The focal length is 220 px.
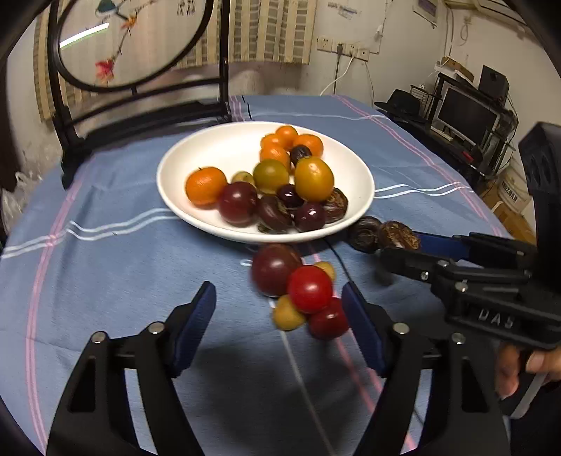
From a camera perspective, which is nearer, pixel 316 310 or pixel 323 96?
pixel 316 310

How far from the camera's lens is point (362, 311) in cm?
8.5

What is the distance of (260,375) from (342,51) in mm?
1336

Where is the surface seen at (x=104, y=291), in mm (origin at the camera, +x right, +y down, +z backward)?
(-159, 56, -144)

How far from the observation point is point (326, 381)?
12.0 centimetres

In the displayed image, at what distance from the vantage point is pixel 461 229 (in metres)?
0.228

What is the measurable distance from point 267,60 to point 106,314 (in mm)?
970

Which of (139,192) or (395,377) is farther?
(139,192)

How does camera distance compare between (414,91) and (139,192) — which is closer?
(139,192)

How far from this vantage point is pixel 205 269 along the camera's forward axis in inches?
6.87

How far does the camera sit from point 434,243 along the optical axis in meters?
0.141

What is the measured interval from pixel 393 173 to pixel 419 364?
1.081 feet

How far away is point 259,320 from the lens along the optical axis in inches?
5.92

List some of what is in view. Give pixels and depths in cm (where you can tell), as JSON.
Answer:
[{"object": "white oval ceramic plate", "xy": [179, 196]}, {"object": "red cherry tomato", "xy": [310, 288], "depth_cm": 12.6}, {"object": "blue striped tablecloth", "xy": [116, 267], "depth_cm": 16.3}]

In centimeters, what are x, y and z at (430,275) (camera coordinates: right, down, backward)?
(8.9, 2.6, -10.0)

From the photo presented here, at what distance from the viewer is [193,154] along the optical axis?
0.267 metres

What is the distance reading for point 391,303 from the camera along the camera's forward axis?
161 mm

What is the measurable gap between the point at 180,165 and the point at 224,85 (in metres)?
0.198
